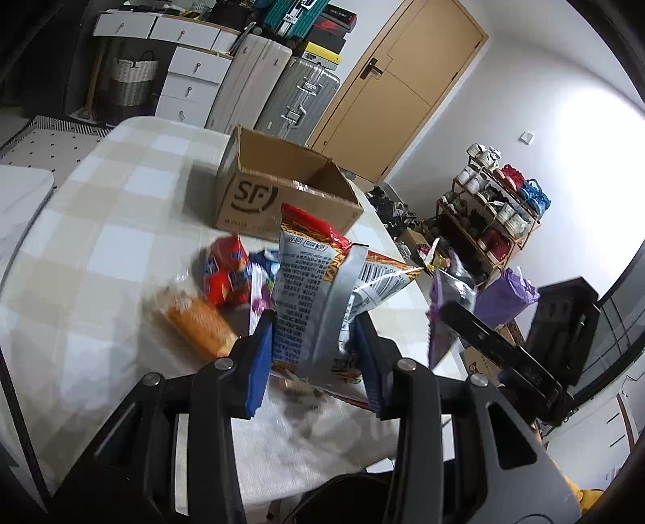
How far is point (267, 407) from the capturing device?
221 mm

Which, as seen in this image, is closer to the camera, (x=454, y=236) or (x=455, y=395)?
(x=455, y=395)

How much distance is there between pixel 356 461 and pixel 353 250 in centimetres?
26.9

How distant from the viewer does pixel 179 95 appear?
1.391 m

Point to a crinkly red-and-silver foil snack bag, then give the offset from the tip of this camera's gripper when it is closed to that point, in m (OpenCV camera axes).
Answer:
(318, 277), offset (0.000, -0.025, -0.027)

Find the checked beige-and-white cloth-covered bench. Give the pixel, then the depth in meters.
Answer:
(120,225), 0.261 meters

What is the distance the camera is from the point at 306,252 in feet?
0.360

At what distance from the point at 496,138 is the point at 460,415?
9.757ft

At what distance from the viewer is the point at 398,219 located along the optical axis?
2.290 meters

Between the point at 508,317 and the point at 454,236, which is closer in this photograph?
the point at 508,317

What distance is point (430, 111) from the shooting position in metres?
2.544

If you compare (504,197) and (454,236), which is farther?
(454,236)

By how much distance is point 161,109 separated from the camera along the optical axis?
4.644 feet

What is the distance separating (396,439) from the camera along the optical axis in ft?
0.843

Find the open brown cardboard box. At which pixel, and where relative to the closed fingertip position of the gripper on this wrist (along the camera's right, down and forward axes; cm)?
(281, 189), offset (-5.1, -12.7, 21.2)

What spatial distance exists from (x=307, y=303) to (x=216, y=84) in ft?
6.603

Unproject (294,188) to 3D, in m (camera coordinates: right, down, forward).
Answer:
(-0.034, -0.093, 0.347)

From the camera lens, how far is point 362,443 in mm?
234

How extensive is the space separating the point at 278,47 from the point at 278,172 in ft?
5.224

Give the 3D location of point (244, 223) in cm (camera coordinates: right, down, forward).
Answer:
(-11.3, -4.6, 36.8)
